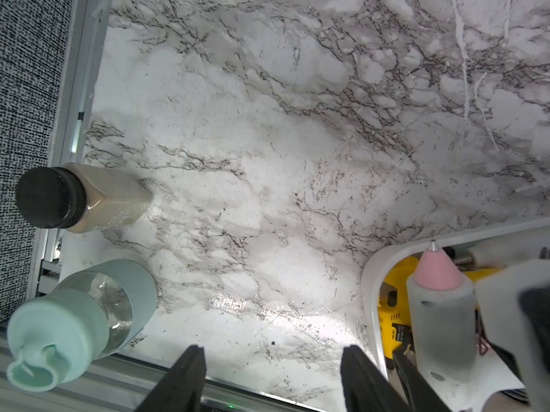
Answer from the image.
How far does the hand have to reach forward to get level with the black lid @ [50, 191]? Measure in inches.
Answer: It's 3.8 inches.
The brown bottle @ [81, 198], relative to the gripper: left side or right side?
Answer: Left, I think.
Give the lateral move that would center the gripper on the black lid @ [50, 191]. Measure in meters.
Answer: From here, 0.154 meters left.
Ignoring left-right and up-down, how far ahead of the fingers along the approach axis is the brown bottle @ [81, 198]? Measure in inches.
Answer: It's 4.1 inches.
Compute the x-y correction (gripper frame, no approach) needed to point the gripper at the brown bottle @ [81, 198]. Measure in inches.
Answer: It's 5.5 inches left and 0.8 inches up in the gripper's frame.
